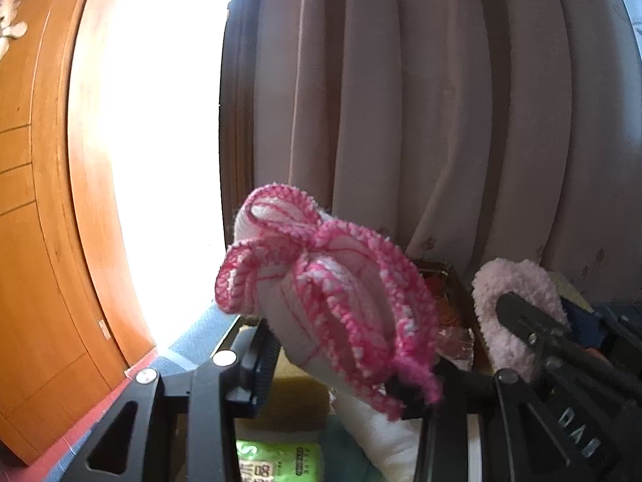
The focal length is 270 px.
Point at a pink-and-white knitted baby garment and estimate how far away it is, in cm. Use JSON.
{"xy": [347, 307], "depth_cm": 7.2}
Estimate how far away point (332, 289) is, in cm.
7.3
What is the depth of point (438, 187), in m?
0.263
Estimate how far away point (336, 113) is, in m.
0.264
